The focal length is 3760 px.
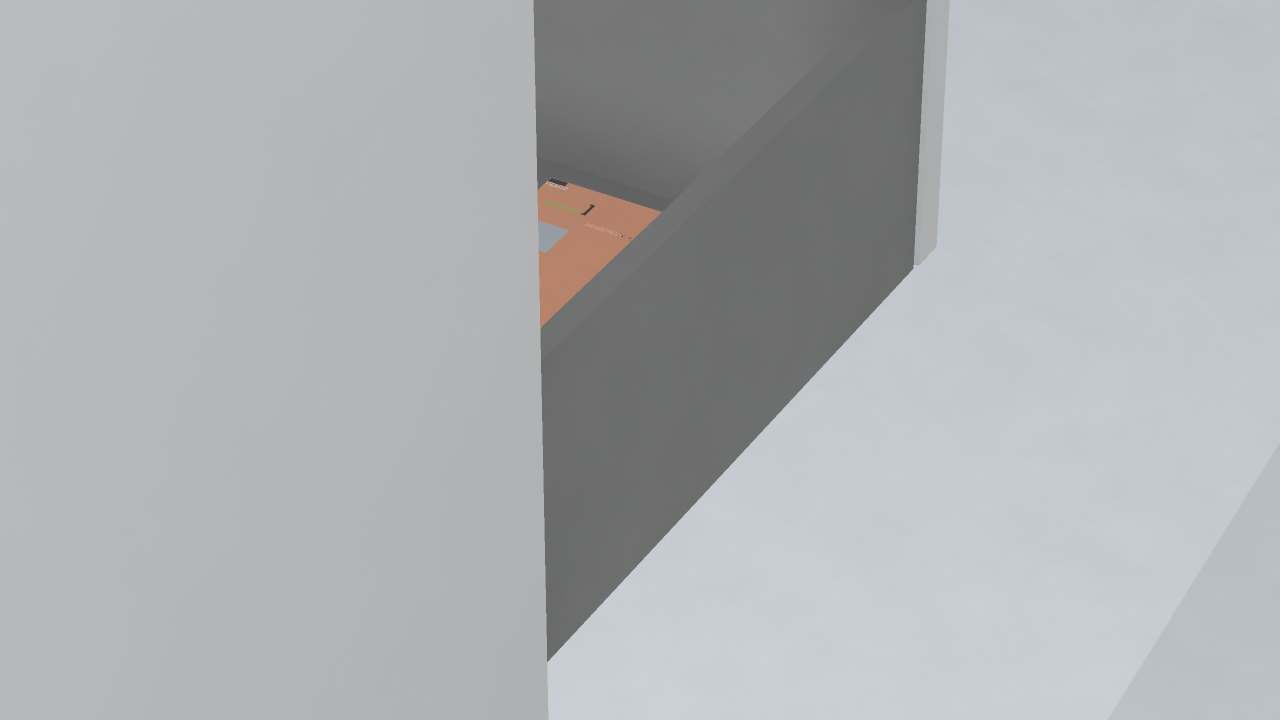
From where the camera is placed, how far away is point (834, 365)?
10.422 feet

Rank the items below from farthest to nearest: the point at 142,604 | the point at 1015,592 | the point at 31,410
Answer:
the point at 1015,592
the point at 142,604
the point at 31,410

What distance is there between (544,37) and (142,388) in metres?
0.45

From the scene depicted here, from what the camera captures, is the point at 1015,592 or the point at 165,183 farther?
the point at 1015,592

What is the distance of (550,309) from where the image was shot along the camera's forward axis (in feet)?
3.68

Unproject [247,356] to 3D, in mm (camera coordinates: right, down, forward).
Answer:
(-85, -1, 816)

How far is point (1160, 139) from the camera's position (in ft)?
11.37

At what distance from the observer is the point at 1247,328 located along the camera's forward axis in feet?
10.56

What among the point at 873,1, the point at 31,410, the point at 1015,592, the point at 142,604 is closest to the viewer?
the point at 31,410

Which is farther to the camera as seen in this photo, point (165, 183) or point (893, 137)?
point (893, 137)

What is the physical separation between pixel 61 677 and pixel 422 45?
0.16 meters

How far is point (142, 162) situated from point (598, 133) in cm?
47.2

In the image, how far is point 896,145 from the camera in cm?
114.7

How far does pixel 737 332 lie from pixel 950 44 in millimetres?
2551

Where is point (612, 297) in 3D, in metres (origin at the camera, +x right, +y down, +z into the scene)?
(-0.007, -0.017, 1.002)

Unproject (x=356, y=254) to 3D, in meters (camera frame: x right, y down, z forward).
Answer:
(-0.064, -0.024, 0.844)

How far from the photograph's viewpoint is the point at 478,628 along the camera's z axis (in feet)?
3.14

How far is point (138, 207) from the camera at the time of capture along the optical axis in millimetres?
760

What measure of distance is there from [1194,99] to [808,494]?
0.71 meters

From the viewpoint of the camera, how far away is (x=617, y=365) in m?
1.02

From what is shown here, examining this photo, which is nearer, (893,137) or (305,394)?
(305,394)

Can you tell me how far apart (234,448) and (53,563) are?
0.209ft

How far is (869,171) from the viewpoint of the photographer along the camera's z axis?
44.65 inches
